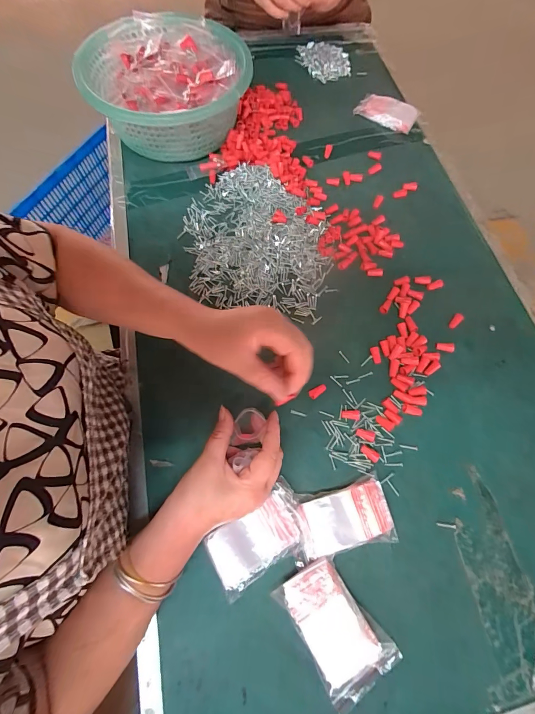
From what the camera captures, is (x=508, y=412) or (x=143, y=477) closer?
(x=143, y=477)

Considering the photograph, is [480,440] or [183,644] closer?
[183,644]

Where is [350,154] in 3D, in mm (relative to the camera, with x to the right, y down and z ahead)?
(156, -379, 611)

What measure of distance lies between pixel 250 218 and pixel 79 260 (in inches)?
11.17

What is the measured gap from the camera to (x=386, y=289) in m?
0.489

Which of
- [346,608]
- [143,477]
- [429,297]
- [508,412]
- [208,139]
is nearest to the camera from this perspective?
[346,608]

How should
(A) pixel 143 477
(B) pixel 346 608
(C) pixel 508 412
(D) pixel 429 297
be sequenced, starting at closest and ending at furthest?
1. (B) pixel 346 608
2. (A) pixel 143 477
3. (C) pixel 508 412
4. (D) pixel 429 297

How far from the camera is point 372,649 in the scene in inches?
12.60

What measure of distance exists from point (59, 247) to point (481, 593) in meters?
0.570

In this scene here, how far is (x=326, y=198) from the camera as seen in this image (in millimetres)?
562

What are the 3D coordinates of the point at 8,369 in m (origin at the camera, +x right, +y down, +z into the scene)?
(-0.172, 0.008, 0.219)

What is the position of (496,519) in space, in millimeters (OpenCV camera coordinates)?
(264, 186, 378)

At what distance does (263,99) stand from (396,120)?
26.1 cm

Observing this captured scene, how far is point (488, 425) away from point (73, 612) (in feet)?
1.589

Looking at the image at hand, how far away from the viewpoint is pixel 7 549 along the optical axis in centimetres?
18.8

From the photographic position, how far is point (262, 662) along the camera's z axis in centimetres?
32.1

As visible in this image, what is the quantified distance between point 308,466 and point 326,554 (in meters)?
0.089

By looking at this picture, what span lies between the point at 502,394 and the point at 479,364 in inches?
1.84

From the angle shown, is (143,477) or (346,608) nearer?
(346,608)

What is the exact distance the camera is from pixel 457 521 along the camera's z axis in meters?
0.374

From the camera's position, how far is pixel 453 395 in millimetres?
428

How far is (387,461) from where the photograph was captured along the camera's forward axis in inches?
15.54

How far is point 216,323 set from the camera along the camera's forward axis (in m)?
0.296
